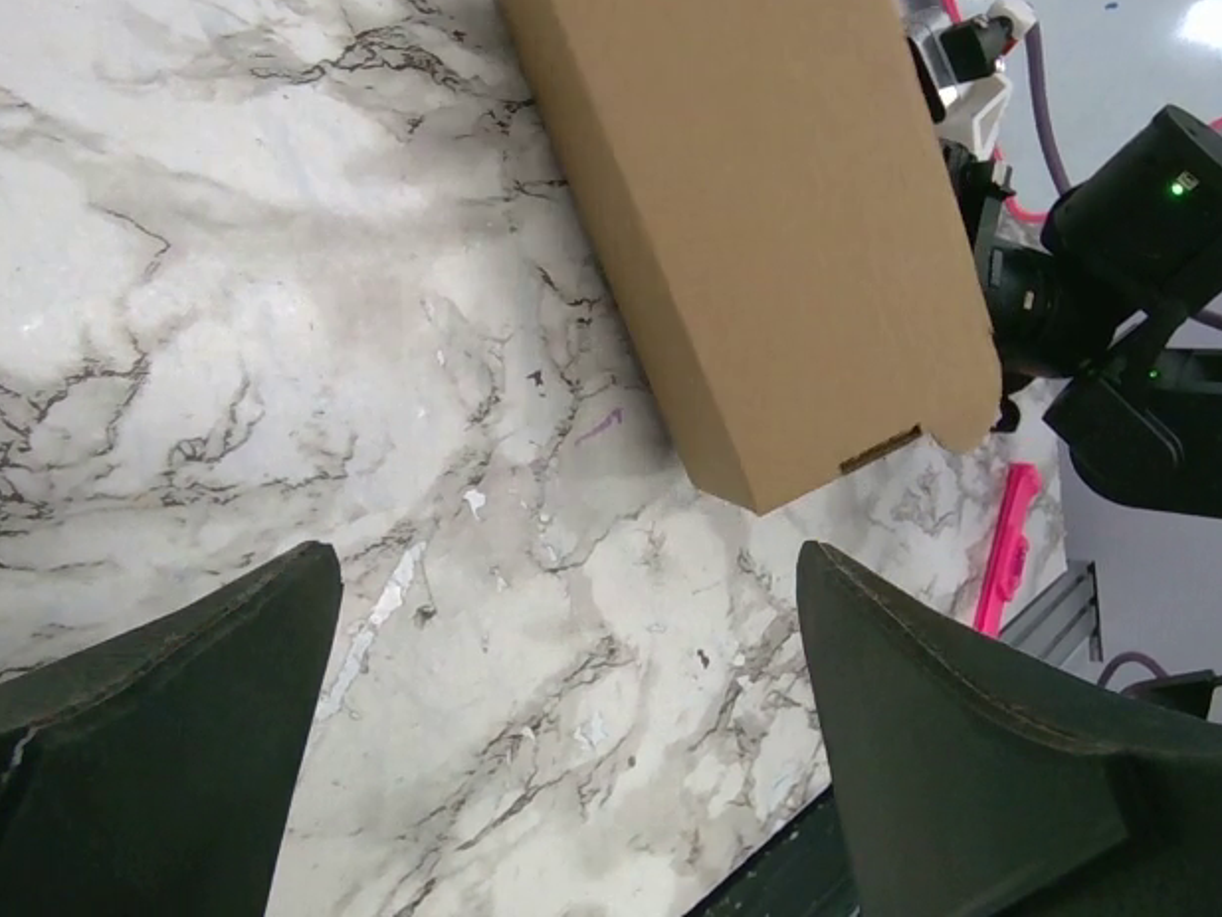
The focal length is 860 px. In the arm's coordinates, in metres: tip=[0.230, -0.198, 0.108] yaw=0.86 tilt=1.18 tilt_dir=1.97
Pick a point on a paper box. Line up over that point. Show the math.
Paper box: at (769, 226)
Spot straight below the gripper: (286, 553)
Offset right in the image ≈ 0.100 m
Offset up in the image ≈ 0.091 m
Image right, in the arm's axes = (cos(yaw), sin(yaw)) = (cos(0.86), sin(0.86)) = (0.652, 0.758)
Image up, in the arm's axes = (-sin(yaw), cos(yaw)) = (-0.758, 0.652)
Move = offset right · image right + offset up · image up = 0.100 · (0.652, 0.758) + 0.091 · (-0.758, 0.652) = (-0.004, 0.135) m
Target = tip + move = (0.230, -0.198) + (-0.004, 0.135) = (0.226, -0.063) m
Length of the move = √((-0.004)² + 0.135²) = 0.135 m
Lined up before the move (within 0.02 m)? 0.135 ≥ 0.02, so no
